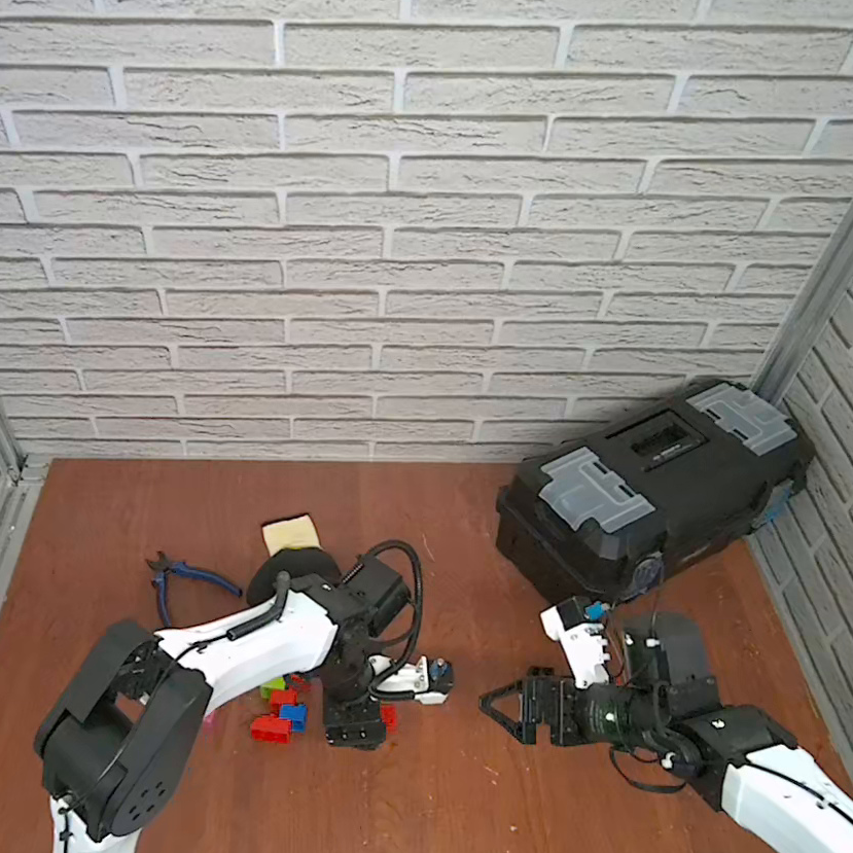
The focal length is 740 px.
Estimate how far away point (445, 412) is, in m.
1.197
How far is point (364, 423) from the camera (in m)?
1.216
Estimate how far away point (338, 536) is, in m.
1.136
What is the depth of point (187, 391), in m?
1.166
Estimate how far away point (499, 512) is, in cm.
104.4
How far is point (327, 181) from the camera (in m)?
0.916
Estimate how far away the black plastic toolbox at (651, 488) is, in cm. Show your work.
True size ≈ 21.2 cm
Edges: (617, 420), (685, 557)
Size in the image = √((685 - 617)² + (557 - 420)²) = 153 px
Depth = focal length · true size / size in the image = 740 · 21.2 / 153 = 102.5 cm
